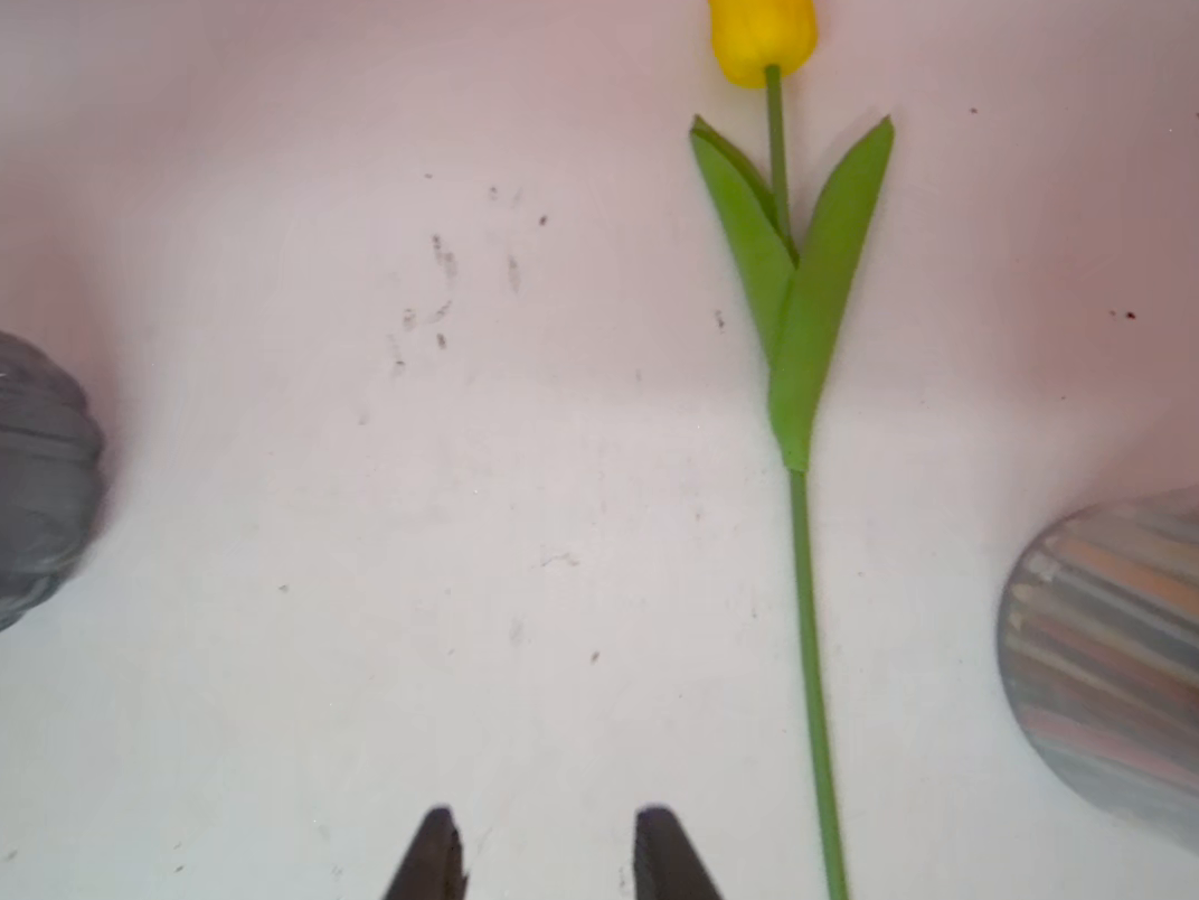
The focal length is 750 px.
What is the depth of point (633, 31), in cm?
28.6
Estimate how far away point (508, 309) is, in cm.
26.9
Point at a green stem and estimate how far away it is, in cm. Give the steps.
Position in the image: (777, 137)
Endpoints: (769, 66), (784, 241)
Size in the image = √((784 - 769)² + (241 - 66)²) = 176 px
Physical size ≈ 6.1 cm
Distance = focal length · physical size / size in the image = 750 · 6.1 / 176 = 26.0 cm
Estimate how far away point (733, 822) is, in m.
0.225
